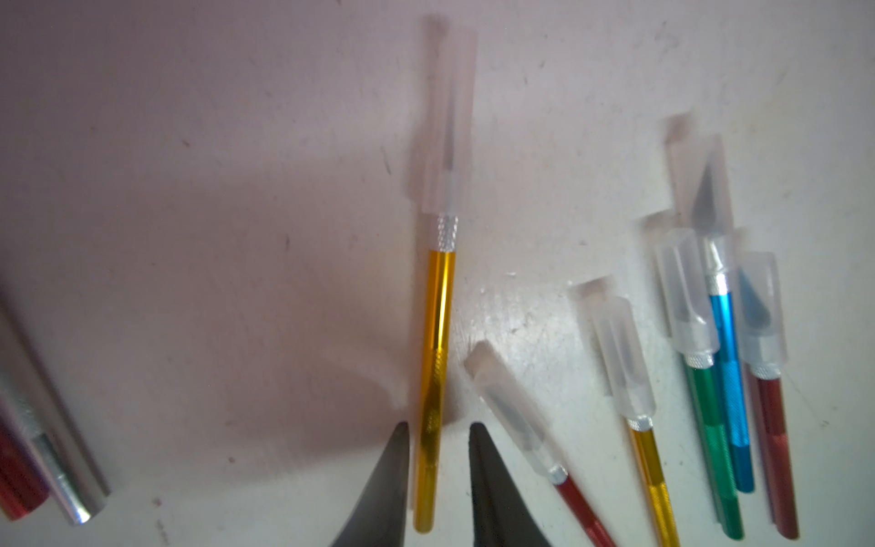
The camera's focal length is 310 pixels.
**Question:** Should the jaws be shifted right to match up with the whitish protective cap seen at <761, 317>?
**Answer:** yep

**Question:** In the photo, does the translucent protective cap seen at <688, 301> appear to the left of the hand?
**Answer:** nope

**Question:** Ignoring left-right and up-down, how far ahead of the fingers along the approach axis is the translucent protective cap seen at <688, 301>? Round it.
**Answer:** 2 cm

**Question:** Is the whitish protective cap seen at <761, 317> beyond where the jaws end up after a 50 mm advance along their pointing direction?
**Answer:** nope

